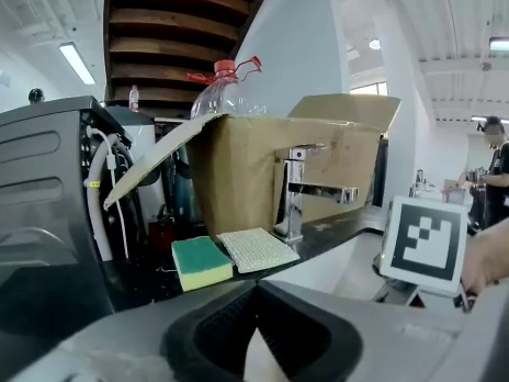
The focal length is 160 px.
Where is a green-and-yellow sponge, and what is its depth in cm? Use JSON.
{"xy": [201, 261], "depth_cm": 18.9}
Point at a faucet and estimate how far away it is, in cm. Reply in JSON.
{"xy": [293, 202], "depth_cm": 28.8}
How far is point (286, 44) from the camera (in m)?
0.933
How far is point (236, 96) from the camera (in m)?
0.404
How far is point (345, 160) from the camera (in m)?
0.402
